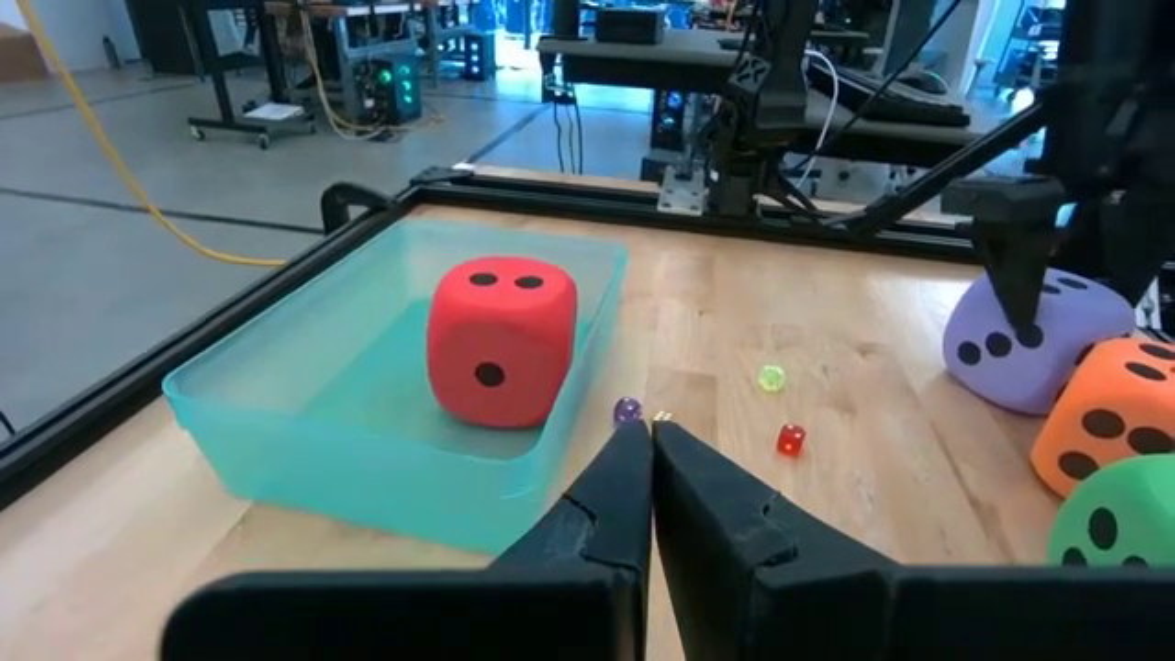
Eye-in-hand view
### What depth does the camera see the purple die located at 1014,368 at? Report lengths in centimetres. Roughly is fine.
The depth is 39 centimetres.

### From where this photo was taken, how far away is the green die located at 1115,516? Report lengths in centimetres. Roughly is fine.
Around 24 centimetres.

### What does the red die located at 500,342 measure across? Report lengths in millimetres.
Looks like 79 millimetres.

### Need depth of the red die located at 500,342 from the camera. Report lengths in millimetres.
315 millimetres from the camera.

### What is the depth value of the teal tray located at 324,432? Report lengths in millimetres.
266 millimetres, roughly.

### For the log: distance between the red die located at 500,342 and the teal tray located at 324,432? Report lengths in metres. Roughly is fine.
Close to 0.10 metres.

